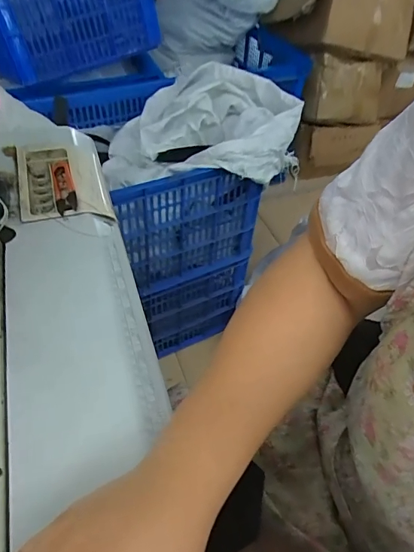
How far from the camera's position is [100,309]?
492 mm

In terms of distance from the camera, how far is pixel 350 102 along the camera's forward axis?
1547 millimetres

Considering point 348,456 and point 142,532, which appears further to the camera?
point 348,456

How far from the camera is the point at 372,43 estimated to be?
141.9 cm

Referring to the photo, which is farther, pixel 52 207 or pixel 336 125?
pixel 336 125

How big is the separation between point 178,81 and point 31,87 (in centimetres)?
38.7

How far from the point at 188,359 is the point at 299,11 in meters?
1.177

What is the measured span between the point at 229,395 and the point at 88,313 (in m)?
0.251

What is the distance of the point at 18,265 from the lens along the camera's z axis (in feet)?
1.497

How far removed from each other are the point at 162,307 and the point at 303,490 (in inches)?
24.74

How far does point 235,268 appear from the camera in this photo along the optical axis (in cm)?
107.3

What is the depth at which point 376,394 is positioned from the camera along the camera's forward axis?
279mm

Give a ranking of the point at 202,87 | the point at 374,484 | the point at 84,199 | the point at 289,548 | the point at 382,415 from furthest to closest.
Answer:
the point at 202,87 > the point at 84,199 > the point at 289,548 > the point at 374,484 > the point at 382,415

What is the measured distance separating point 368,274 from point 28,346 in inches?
14.37

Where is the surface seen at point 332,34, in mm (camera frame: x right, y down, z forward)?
(405, -782, 1350)

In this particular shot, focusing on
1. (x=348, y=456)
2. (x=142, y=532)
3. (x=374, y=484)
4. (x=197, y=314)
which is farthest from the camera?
(x=197, y=314)

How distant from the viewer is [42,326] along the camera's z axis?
477mm

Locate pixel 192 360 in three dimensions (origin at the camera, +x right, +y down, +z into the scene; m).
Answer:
(-0.041, 0.233, 1.189)

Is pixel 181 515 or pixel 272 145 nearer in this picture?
pixel 181 515

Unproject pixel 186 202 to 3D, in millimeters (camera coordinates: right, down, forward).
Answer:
(-41, -145, 840)

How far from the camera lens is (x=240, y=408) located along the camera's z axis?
0.945ft

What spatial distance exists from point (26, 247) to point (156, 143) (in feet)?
1.630

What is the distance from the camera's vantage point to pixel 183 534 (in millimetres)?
242
